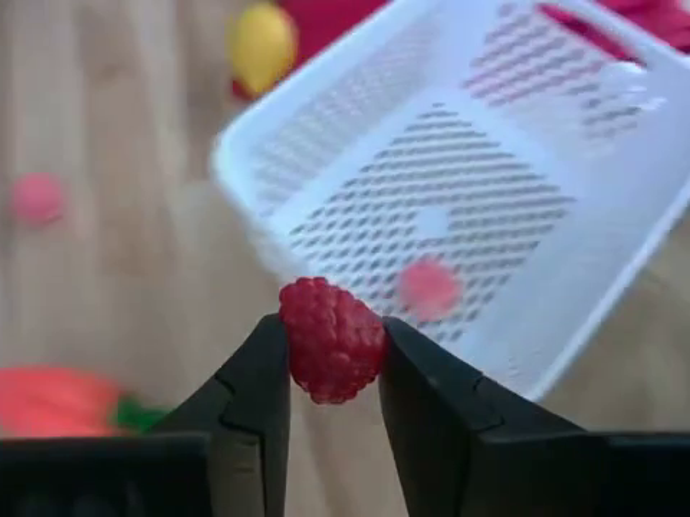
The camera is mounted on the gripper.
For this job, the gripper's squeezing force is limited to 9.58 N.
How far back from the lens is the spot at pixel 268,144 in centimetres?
20.4
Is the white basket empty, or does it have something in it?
It has something in it
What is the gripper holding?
The gripper is holding a red raspberry.
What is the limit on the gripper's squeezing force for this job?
The squeezing force is limited to 9.58 N.
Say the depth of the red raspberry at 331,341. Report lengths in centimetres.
9.6
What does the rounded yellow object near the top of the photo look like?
It looks like a lemon.
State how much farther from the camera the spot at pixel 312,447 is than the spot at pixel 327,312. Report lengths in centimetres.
11.8
